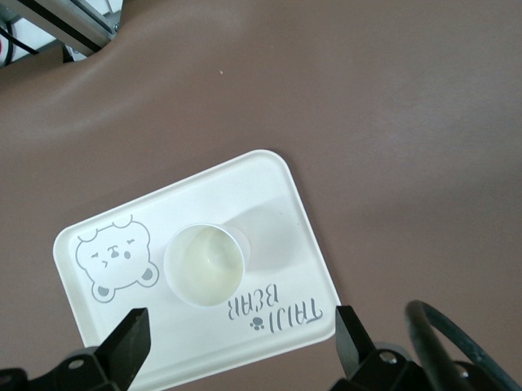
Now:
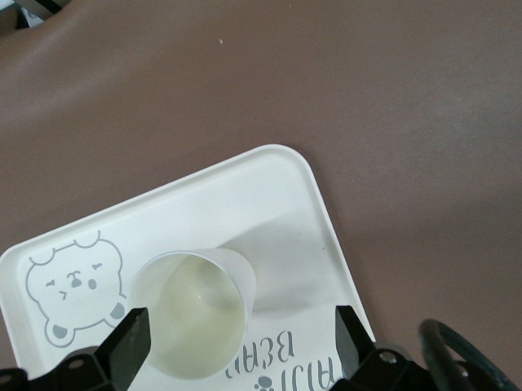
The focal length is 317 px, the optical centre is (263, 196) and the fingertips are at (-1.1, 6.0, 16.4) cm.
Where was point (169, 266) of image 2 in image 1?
[189, 237]
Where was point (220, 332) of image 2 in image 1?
[225, 282]
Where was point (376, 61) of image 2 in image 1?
[334, 88]
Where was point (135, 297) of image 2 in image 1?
[162, 263]
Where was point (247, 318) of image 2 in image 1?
[244, 274]
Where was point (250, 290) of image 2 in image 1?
[246, 255]
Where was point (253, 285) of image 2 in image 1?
[248, 251]
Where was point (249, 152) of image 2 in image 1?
[243, 155]
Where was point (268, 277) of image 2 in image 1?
[259, 245]
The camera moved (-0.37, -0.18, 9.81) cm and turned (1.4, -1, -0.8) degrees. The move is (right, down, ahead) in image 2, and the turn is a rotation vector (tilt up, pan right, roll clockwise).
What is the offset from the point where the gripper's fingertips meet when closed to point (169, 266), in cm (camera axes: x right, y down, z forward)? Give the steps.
Same point in image 1: (189, 237)
Lens distortion: small
With the camera's turn undone = (189, 237) rotated by (-1.4, 1, 0.8) degrees = (194, 244)
Disparity in x = 194 − 169 = 25 px
Pixels from centre = 194 − 263 = -69 px
Depth = (focal length × move right − pixels from centre × move ahead) / disparity = (317 × (-0.37) − (-69) × 9.81) / 25 = (-117.29 − (-676.89)) / 25 = 559.6 / 25 = 22.4 cm
Right of the camera = (x − centre x) × depth / focal length = (169 − 263) × 22.4 / 317 = -6.6 cm
Down from the camera = (y − centre y) × depth / focal length = (266 − 196) × 22.4 / 317 = 4.9 cm
Offset = (right, down, depth) − fingertips = (-6.6, 4.9, 22.4) − (-1.1, 6.0, 16.4) = (-5.5, -1.1, 6.0) cm
Would the fingertips close on that exact spot? no
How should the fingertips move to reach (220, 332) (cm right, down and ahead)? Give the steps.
Same point in image 1: (225, 282)
Lens distortion: small
With the camera's turn undone = (225, 282) rotated by (-1.4, 1, 0.8) degrees = (229, 290)
Disparity in y = 290 − 332 = -42 px
Pixels from centre = 290 − 196 = 94 px
Depth = (focal length × move down − pixels from centre × move ahead) / disparity = (317 × (-0.18) − 94 × 9.81) / (-42) = (-57.06 − 922.14) / (-42) = -979.2 / (-42) = 23.3 cm
Right of the camera = (x − centre x) × depth / focal length = (220 − 263) × 23.3 / 317 = -3.2 cm
Down from the camera = (y − centre y) × depth / focal length = (332 − 196) × 23.3 / 317 = 10.0 cm
Offset = (right, down, depth) − fingertips = (-3.2, 10.0, 23.3) − (-1.1, 6.0, 16.4) = (-2.1, 4.0, 6.9) cm
Would the fingertips close on that exact spot? no
